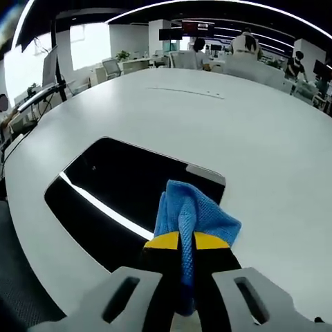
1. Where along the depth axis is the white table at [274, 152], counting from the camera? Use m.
0.204 metres
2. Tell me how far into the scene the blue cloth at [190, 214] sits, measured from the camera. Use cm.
11.5 centimetres
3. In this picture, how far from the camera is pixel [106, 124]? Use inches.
11.9 inches
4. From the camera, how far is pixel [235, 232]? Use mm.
107 millimetres
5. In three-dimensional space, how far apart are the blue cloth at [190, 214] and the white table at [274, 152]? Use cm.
20.3 centimetres
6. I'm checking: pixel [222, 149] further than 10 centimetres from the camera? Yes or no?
Yes
